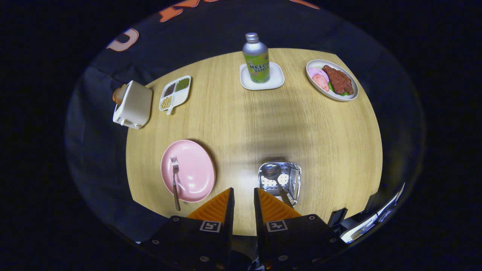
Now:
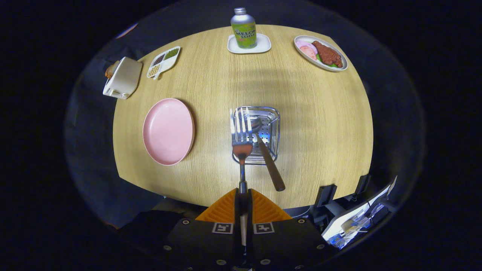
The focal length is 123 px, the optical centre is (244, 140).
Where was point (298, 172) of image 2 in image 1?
[313, 206]
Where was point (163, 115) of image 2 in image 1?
[182, 155]
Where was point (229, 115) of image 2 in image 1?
[249, 161]
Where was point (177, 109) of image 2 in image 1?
[195, 151]
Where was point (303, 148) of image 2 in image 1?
[318, 184]
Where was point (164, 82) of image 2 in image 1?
[179, 118]
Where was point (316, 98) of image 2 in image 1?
[330, 135]
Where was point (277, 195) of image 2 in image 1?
hidden
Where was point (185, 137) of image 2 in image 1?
[206, 178]
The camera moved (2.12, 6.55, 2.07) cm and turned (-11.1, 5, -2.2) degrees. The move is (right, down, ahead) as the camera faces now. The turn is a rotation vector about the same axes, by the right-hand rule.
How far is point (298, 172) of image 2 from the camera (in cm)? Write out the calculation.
Same point in image 1: (313, 206)
Lens distortion: too large to triangulate
Depth by eye ≈ 28.6 cm
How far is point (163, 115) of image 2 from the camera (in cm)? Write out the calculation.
Same point in image 1: (182, 155)
Lens distortion: too large to triangulate
Depth by eye ≈ 31.7 cm
